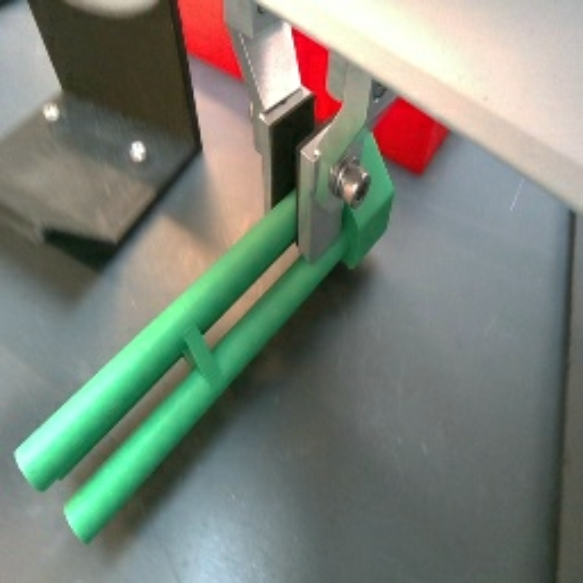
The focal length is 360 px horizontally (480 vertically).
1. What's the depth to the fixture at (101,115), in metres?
Its depth is about 0.236 metres.
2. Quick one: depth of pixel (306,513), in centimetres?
It's roughly 12.5 centimetres from the lens.
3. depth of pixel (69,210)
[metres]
0.192 metres or so.
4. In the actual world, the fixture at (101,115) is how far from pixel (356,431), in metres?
I'd say 0.222 metres.
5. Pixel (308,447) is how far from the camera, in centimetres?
Looks like 13.6 centimetres.
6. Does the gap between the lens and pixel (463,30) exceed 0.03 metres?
yes
